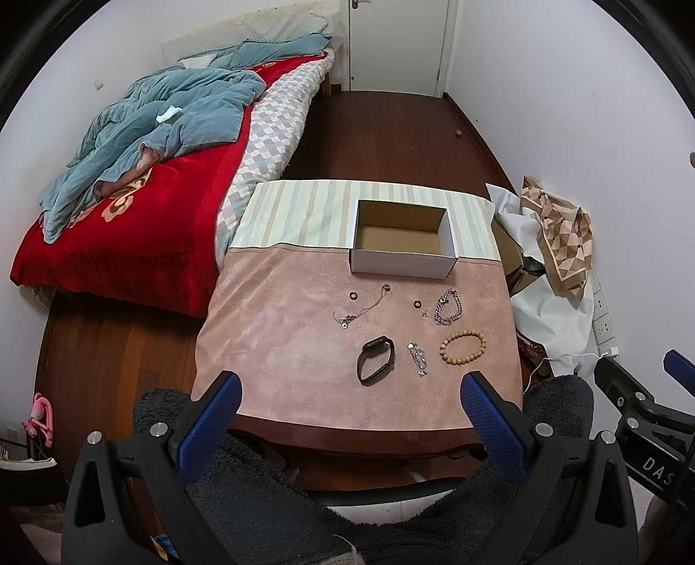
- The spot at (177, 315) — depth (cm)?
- Roughly 90.3cm.
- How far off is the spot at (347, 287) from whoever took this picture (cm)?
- Somewhere near 46.7cm.
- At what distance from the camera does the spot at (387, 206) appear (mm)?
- It's about 480mm away.
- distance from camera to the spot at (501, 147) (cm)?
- 120.8cm from the camera.
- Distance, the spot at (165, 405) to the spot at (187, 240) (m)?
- About 0.341m apart.
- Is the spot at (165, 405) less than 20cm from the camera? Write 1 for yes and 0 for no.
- 0
